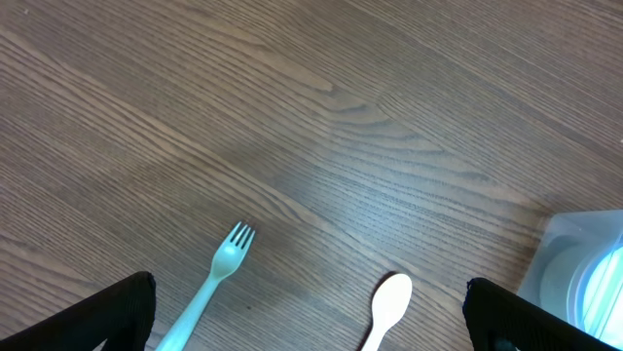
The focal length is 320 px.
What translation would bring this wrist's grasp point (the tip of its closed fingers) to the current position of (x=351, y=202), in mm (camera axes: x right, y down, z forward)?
(40, -8, 220)

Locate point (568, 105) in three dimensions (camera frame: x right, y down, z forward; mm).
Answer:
(277, -77, 339)

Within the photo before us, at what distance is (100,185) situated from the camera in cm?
30.3

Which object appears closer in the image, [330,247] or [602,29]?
[330,247]

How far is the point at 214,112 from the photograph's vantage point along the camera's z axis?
31.7 cm

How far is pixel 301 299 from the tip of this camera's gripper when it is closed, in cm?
22.6

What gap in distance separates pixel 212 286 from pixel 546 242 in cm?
33.6

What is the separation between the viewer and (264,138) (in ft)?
1.04

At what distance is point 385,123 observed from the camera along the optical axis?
32.6cm

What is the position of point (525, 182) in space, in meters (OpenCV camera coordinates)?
(0.223, 0.006, 0.328)

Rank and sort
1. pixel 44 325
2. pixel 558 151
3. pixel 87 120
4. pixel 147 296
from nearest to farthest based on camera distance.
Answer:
pixel 44 325 → pixel 147 296 → pixel 87 120 → pixel 558 151

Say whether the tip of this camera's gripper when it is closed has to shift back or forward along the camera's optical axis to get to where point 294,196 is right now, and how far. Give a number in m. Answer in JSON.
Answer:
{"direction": "forward", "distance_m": 0.218}

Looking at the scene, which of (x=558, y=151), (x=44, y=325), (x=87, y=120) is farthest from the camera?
(x=558, y=151)

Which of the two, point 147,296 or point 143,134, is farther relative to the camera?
point 143,134

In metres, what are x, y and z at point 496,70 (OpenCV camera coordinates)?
(0.199, -0.114, 0.339)

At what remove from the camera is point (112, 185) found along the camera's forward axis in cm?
30.4

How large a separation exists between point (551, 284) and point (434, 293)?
105 mm

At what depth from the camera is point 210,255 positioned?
11.93 inches

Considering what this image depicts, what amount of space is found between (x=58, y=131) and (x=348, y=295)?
32.5 centimetres

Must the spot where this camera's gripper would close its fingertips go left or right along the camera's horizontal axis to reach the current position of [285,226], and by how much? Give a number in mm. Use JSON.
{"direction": "left", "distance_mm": 25}

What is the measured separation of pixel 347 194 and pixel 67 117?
0.29 metres

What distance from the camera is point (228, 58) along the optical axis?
12.72 inches

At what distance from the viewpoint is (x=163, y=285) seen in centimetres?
29.8

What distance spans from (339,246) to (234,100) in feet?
0.59

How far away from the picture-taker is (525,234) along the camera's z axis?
0.32m

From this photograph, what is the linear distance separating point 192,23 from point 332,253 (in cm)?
27.4
